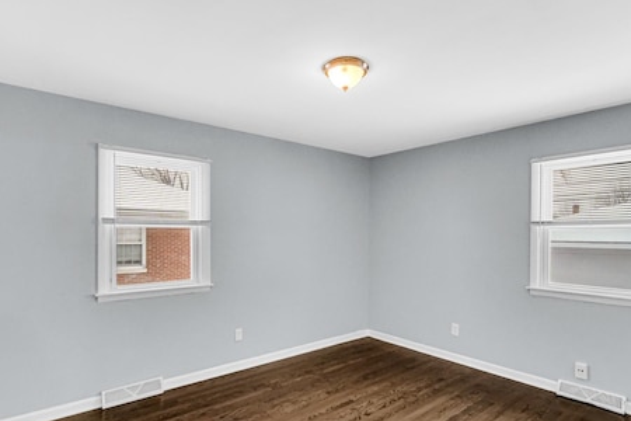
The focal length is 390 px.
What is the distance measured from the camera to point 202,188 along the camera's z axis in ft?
12.2

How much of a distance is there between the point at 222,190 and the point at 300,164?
1041 mm

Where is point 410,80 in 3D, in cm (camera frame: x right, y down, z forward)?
(65, -88, 270)

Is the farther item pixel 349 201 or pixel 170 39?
pixel 349 201

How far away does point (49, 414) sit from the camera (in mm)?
2769

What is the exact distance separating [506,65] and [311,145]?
97.8 inches

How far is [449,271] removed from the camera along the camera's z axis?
4147 mm

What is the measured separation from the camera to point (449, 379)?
3524 millimetres

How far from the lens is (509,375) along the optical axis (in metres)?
3.53

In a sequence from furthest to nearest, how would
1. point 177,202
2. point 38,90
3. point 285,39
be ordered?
point 177,202
point 38,90
point 285,39

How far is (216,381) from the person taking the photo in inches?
139

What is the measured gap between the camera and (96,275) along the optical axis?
3.06 metres

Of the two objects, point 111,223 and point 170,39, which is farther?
point 111,223

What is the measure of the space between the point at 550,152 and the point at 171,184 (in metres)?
3.43

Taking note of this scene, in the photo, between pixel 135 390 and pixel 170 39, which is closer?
pixel 170 39

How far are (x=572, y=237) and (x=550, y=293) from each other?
1.74 feet

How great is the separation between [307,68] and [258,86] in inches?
18.5

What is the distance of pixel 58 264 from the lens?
9.54 feet

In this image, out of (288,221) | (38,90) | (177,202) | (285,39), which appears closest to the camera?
(285,39)

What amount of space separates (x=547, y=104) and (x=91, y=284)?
12.7 feet

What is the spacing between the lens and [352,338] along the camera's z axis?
482 cm

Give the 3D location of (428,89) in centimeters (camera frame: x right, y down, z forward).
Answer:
(82, -86, 284)

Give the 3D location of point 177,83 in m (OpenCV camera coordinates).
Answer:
(-0.96, -0.87, 2.80)
